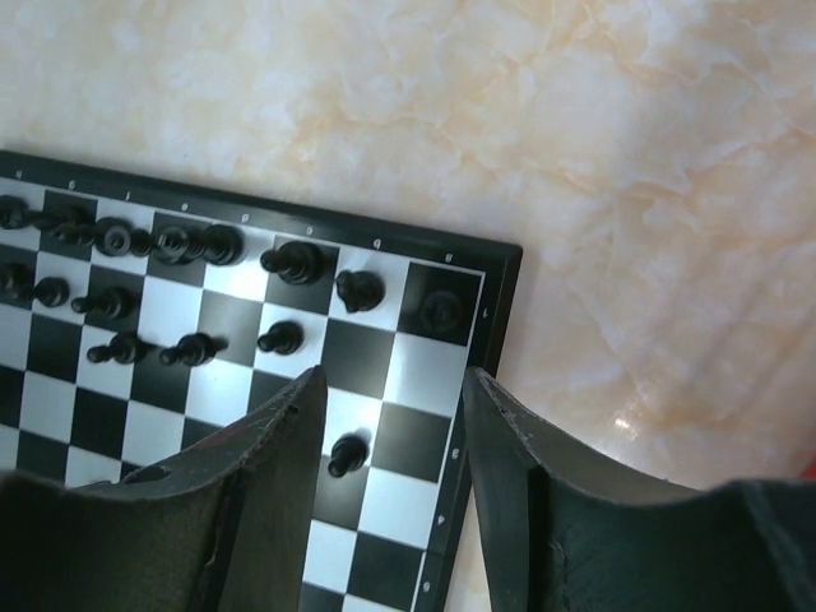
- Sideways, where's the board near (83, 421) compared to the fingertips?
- That's 16.3 cm to the left.
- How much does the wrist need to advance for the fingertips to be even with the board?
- Around 4.0 cm forward.
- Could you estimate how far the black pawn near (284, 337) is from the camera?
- Approximately 21.9 cm.
